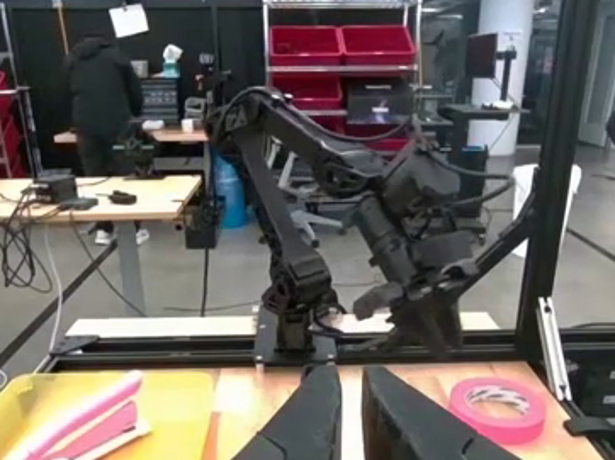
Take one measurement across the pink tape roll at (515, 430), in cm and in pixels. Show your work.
Real span ≈ 12.5 cm
Edges: (454, 386), (542, 430)
Span in the image = √((542 − 454)² + (430 − 386)²) = 98 px
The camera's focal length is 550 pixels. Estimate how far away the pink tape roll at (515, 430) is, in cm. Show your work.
Distance from the camera = focal length × real span ÷ span in the image = 550 × 12.5 ÷ 98 = 70.2 cm
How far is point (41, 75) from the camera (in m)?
4.04
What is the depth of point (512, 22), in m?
3.77
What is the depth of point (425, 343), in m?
0.64
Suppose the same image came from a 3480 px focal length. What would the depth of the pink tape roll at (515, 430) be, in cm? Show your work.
Distance from the camera = focal length × real span ÷ span in the image = 3480 × 12.5 ÷ 98 = 443.9 cm
